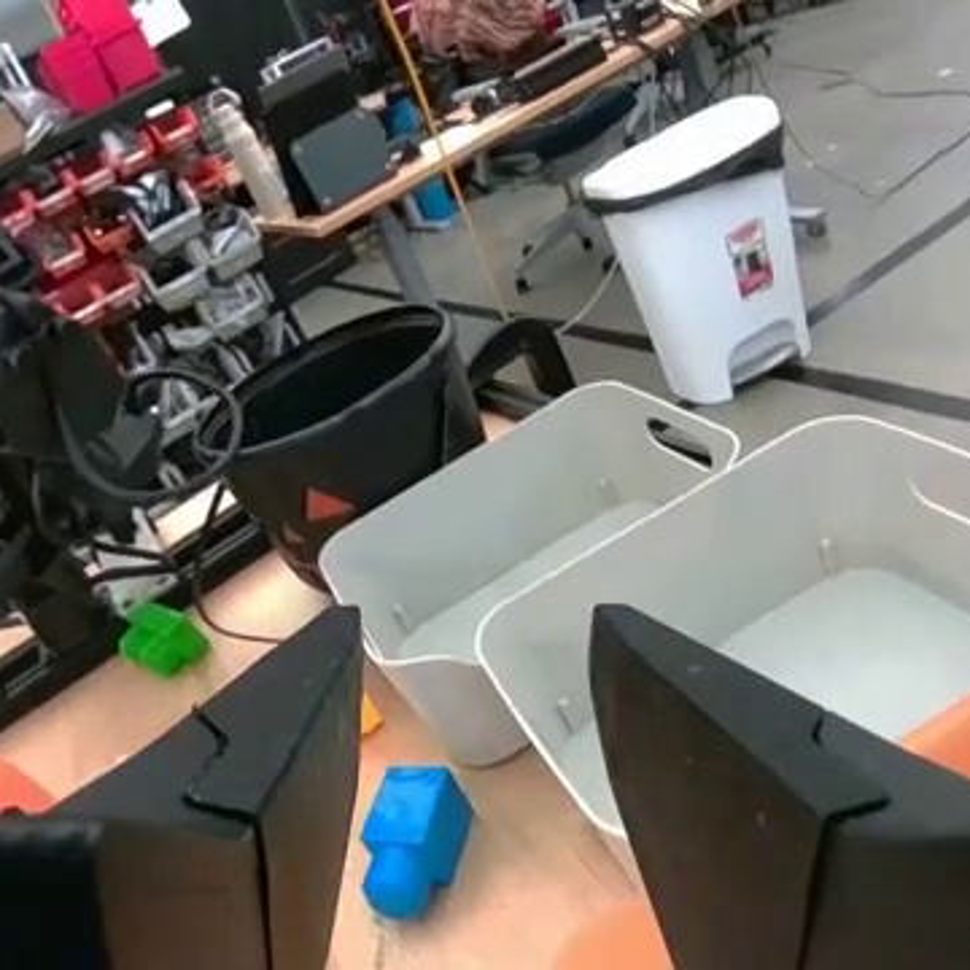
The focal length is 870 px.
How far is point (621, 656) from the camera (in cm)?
9.2
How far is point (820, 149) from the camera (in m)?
3.309
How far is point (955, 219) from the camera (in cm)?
242.5
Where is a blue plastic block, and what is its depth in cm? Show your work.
Position in the image: (418, 817)
Edges: (391, 918), (433, 770)
Span in pixels = √((433 - 391)² + (918 - 770)²) = 154 px
Real span ≈ 6.1 cm
Depth = focal length × real span / span in pixels = 870 × 6.1 / 154 = 34.5 cm
